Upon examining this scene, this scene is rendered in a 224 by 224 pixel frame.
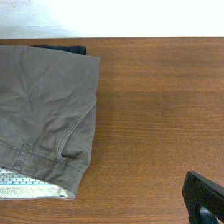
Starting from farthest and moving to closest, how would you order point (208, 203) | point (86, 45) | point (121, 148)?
1. point (86, 45)
2. point (121, 148)
3. point (208, 203)

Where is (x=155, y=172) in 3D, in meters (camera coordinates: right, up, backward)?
(0.080, -0.114, -0.390)

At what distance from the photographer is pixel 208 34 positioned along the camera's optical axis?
1.688ft

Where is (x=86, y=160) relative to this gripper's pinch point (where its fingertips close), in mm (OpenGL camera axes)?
(-29, -43, -226)

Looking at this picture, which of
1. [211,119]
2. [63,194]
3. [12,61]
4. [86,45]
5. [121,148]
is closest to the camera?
[63,194]

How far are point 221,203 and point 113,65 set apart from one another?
1.386ft

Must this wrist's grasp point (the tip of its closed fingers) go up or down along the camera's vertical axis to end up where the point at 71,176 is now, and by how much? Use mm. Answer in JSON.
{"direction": "down", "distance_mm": 63}

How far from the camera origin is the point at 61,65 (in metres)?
0.36

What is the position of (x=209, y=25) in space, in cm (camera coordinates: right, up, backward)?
(22.0, 19.7, -48.7)

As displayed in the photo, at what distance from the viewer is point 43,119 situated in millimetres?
330

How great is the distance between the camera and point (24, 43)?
18.81 inches

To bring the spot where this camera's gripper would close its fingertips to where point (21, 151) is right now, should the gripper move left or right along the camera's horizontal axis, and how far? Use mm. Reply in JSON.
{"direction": "left", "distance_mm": 137}

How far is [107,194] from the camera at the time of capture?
0.37m

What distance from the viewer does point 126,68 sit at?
47.2 centimetres

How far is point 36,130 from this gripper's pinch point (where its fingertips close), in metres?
0.26

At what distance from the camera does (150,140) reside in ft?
1.35

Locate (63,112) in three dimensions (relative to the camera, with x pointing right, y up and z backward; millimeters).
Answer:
(-82, -2, -330)

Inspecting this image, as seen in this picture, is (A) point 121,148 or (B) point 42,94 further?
(A) point 121,148

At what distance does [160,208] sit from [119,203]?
2.81 inches

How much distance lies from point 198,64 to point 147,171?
10.82 inches

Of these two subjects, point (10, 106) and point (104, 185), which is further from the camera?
point (104, 185)

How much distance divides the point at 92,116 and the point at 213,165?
0.25 m

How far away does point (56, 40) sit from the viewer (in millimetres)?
488

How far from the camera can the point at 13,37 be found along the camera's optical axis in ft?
1.56

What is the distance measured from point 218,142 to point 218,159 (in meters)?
0.03

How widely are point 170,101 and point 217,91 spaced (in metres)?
0.11

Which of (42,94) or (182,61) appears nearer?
(42,94)
